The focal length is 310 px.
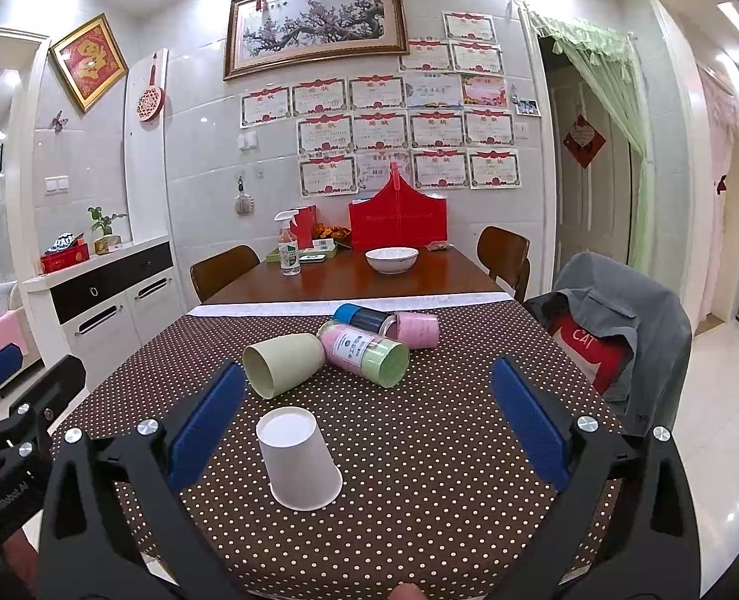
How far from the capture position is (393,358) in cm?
40.5

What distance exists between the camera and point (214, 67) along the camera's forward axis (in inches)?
45.13

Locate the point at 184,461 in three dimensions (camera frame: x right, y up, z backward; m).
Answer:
(-0.052, -0.047, -0.067)

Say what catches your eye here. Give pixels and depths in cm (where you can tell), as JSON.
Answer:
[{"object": "green cap", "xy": [389, 364], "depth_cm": 40.1}, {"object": "white paper cup", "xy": [300, 460], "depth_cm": 22.2}, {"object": "pale green cup", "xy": [283, 364], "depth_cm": 38.6}, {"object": "pink cup", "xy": [419, 330], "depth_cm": 47.8}, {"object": "dotted brown tablecloth", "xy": [416, 446], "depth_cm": 31.2}, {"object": "white bowl", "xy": [392, 258]}]

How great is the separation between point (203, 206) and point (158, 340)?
113.6 cm

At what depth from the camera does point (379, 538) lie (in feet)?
0.675

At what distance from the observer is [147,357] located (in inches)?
19.36

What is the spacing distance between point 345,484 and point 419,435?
0.104m

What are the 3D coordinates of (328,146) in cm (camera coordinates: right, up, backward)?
(-19.6, 72.7, -132.4)

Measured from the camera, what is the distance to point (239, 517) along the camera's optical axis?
0.723 feet

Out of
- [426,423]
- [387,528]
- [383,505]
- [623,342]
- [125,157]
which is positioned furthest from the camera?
[125,157]

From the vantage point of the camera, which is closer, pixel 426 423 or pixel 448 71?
pixel 426 423

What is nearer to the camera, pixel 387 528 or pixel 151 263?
pixel 387 528

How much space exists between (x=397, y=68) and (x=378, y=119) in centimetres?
29.3

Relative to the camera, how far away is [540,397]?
8.0 cm

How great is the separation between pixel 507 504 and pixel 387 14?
1.802m

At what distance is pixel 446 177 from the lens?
135.8 centimetres

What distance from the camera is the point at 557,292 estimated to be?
26.64 inches
